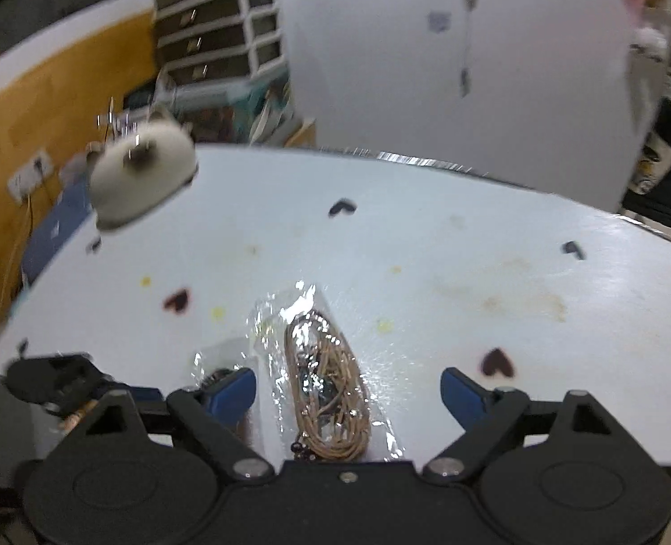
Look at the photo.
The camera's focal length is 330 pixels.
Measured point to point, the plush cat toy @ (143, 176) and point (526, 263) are 468 millimeters apart.
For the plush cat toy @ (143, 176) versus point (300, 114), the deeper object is point (300, 114).
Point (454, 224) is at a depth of 330 millimeters.
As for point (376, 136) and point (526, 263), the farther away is point (376, 136).
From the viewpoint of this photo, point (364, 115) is 990 millimeters away.
